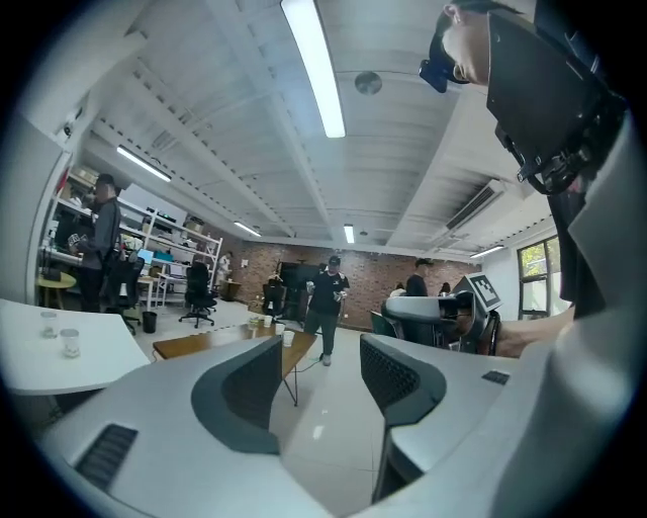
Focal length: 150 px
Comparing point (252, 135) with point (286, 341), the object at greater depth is point (252, 135).
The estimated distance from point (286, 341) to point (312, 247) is 4.3 metres.
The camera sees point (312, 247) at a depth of 5.2 metres.
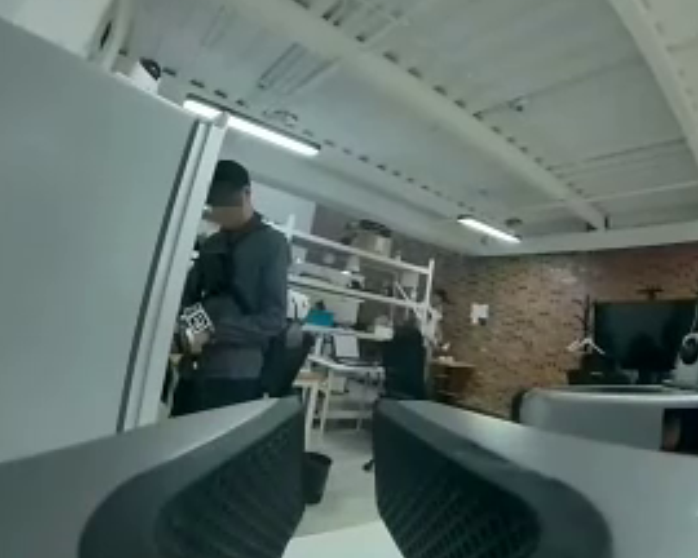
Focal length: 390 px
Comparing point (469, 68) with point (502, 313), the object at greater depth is point (502, 313).
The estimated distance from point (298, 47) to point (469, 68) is 1.2 metres.
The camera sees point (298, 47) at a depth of 2.4 metres.
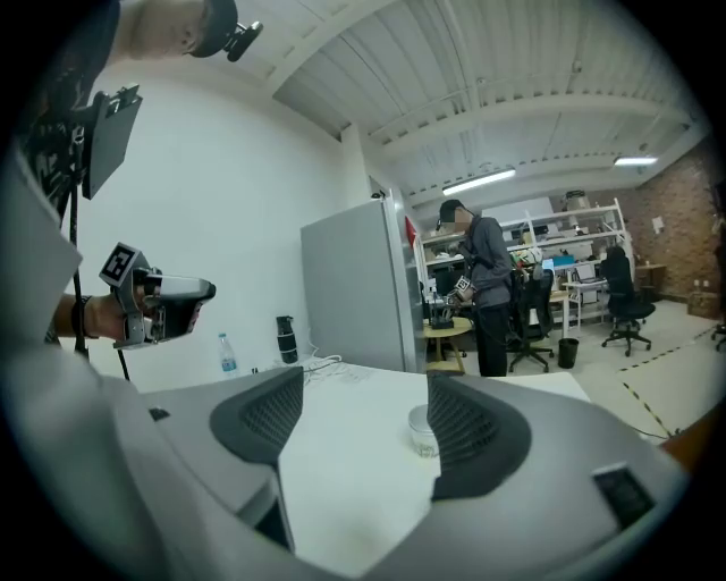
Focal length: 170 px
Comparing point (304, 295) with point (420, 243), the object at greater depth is point (420, 243).
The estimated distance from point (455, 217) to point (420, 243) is 2.1 metres.
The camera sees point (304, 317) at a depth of 1.0 metres.
